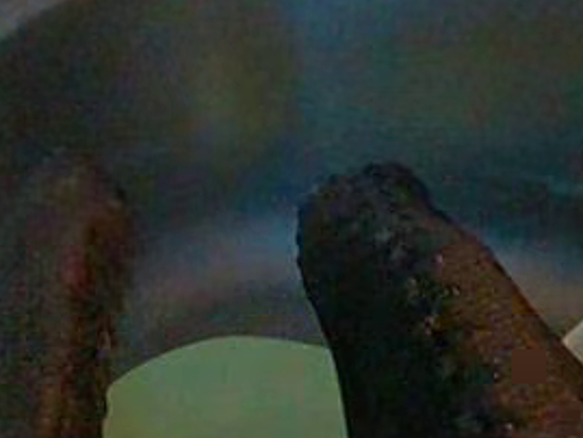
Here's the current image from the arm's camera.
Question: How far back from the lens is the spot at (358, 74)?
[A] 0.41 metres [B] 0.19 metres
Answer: A

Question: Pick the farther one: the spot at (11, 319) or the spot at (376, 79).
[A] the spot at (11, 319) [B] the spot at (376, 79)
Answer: B

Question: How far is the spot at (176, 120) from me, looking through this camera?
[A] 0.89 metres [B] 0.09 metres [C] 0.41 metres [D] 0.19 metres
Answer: C

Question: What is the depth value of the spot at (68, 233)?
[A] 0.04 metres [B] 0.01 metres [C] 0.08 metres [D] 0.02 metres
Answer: C

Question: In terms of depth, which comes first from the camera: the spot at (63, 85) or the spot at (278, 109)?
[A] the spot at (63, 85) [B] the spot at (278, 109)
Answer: A

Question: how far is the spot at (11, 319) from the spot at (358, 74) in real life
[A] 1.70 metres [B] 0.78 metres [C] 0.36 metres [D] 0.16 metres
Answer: C

